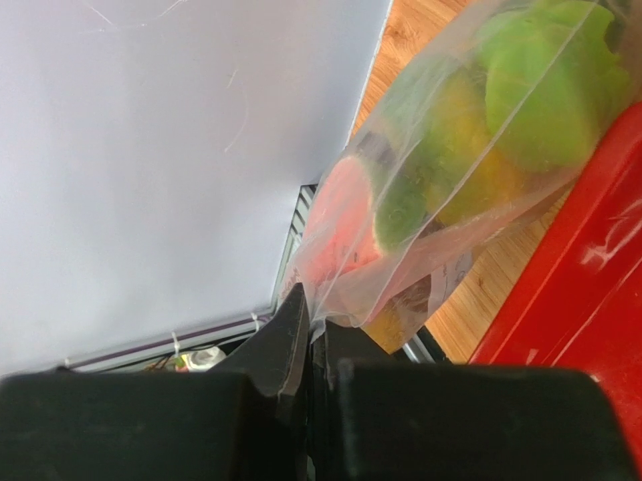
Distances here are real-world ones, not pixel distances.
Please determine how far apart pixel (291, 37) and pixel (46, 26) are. About 21.6 centimeters.
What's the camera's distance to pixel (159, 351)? About 69.4 centimeters.
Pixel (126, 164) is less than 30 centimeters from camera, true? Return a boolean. False
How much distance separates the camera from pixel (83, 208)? About 47.2 centimeters.
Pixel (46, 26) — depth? About 33.8 centimeters.
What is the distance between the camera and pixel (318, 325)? About 10.2 centimeters.
